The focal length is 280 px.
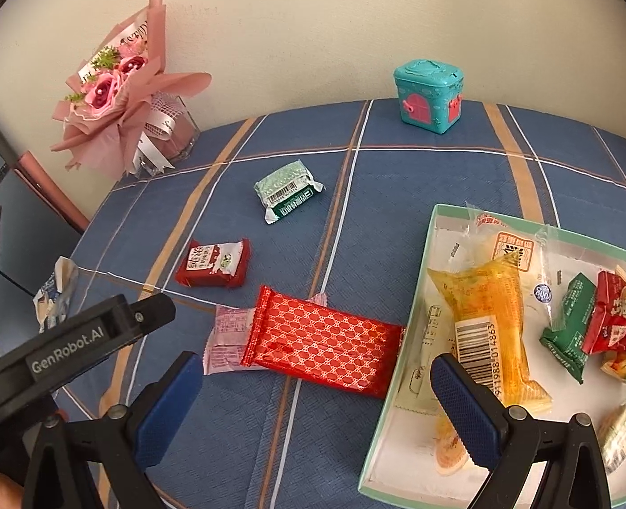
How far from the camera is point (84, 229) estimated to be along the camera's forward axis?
1.134 metres

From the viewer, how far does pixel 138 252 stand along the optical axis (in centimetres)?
36.2

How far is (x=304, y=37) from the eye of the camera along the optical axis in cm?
37.1

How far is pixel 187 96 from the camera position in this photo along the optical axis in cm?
35.0

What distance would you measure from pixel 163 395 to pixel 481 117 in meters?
0.465

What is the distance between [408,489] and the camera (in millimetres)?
129

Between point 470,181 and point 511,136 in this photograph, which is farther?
point 511,136

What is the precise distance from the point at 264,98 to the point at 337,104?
15.9cm

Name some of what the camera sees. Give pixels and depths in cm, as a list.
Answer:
- red wafer pack (328, 347): 18.3 cm
- green-rimmed tray (375, 441): 13.8 cm

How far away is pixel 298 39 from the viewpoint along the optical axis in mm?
376

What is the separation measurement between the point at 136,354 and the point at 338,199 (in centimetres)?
29.5

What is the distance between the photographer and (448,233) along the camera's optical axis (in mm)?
224

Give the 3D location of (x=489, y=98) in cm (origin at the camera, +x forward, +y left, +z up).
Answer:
(34.8, -30.4, 28.0)

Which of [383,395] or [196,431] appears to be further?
[196,431]

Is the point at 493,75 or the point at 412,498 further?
the point at 493,75

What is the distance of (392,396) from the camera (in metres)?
0.159

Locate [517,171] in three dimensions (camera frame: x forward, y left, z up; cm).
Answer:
(24.3, -23.5, 10.1)

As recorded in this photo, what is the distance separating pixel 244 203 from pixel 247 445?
0.888 feet
